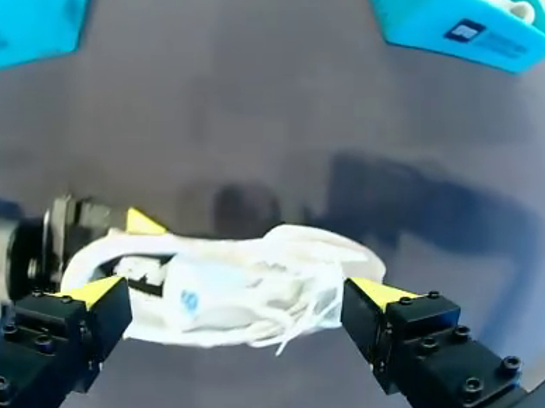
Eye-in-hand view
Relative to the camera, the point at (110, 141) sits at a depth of 278 millimeters.
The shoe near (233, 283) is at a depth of 211 millimeters.
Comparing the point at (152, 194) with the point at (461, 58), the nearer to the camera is the point at (152, 194).
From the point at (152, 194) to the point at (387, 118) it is 289 millimeters.
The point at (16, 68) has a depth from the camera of 249 millimeters.
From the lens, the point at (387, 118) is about 339 millimeters away.
